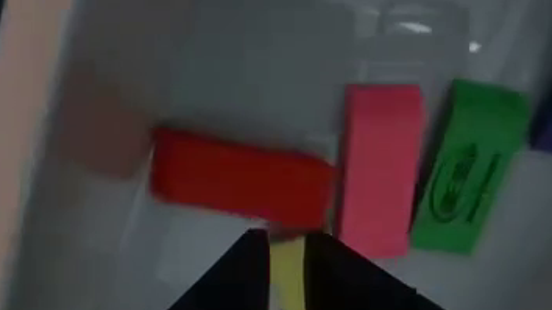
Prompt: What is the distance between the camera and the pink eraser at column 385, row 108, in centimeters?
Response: 12.5 centimetres.

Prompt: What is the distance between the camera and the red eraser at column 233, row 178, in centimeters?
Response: 13.4 centimetres.

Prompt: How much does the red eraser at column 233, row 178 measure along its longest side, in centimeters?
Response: 4.8 centimetres.

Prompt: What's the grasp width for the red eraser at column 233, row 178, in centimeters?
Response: 1.9 centimetres.

